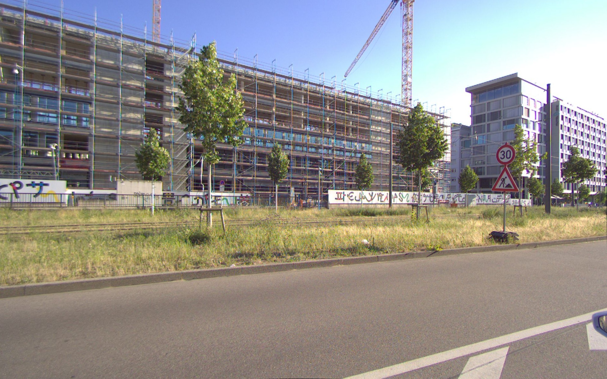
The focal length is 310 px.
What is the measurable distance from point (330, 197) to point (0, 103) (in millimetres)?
39654

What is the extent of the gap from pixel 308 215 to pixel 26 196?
2633 cm

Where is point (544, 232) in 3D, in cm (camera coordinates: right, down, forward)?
(834, 136, 1086)

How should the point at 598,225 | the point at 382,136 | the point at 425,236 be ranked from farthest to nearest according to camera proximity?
the point at 382,136
the point at 598,225
the point at 425,236

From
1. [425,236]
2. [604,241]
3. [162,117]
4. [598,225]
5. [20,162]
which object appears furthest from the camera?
[162,117]

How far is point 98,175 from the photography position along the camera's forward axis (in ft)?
123

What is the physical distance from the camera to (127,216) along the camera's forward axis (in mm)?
18191

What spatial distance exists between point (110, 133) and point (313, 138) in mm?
30463

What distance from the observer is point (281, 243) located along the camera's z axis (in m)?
8.17

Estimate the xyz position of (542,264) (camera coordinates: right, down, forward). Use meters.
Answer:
(5.07, 1.49, 6.67)

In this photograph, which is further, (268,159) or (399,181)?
(399,181)

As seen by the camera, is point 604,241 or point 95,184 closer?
point 604,241

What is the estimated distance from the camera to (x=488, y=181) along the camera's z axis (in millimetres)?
9602

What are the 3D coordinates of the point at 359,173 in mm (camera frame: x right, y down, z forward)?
(5662, -1849, 32728)

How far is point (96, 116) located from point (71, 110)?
2.65 meters

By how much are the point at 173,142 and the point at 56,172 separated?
13.1 metres

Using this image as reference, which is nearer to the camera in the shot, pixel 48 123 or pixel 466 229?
pixel 466 229

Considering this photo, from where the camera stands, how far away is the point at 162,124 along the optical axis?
4131 centimetres

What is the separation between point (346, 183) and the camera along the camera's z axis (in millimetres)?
58197

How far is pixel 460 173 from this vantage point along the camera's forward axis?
4379 centimetres

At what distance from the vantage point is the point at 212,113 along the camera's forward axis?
950 cm

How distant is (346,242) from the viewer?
332 inches

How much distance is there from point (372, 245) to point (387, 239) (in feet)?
3.10
